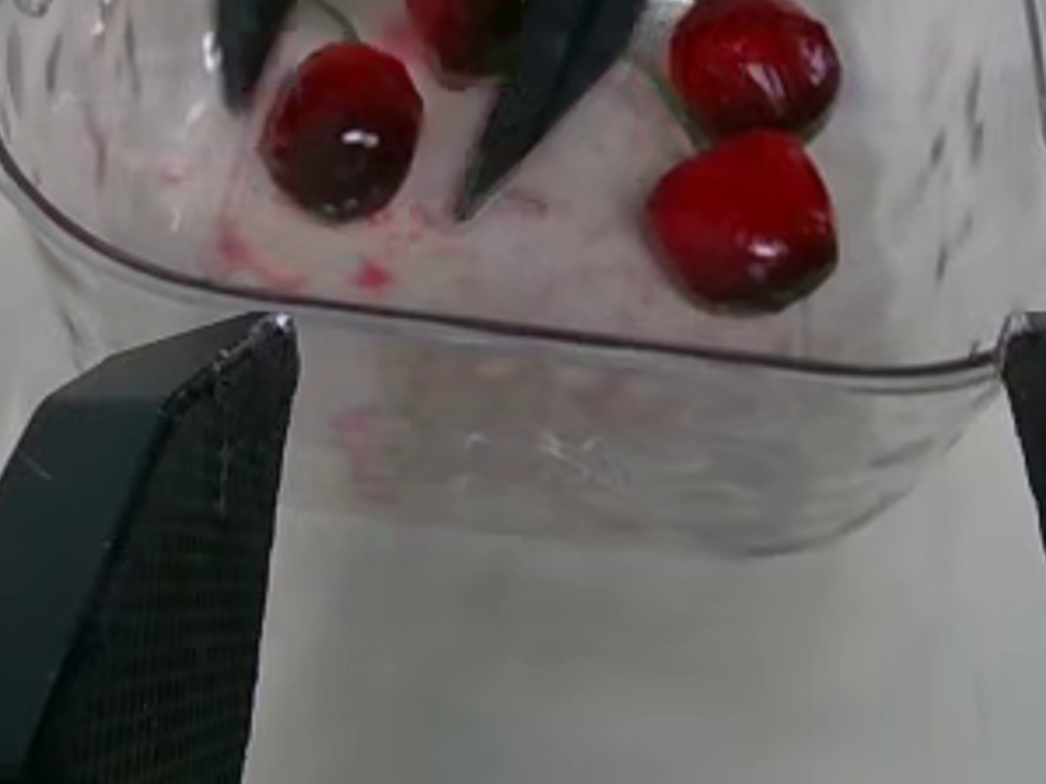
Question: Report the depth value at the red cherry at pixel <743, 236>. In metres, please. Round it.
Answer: ~0.23m

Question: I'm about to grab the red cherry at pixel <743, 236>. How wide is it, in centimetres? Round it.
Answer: ~3cm

